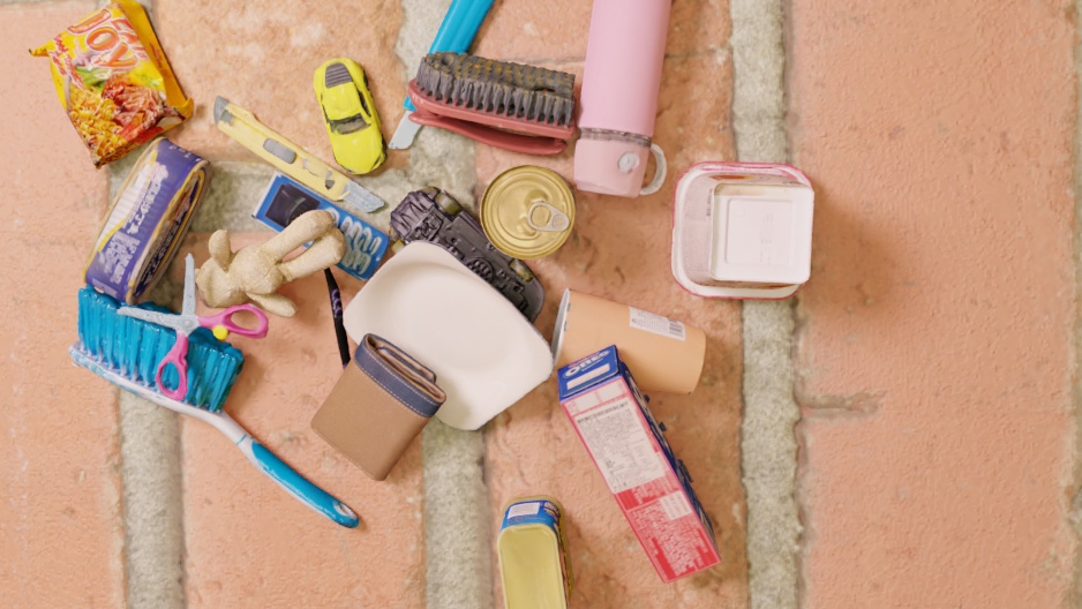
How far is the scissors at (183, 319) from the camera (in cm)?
91.5
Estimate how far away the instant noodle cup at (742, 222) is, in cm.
85.8
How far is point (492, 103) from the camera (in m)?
0.88
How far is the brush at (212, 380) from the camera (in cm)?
95.9
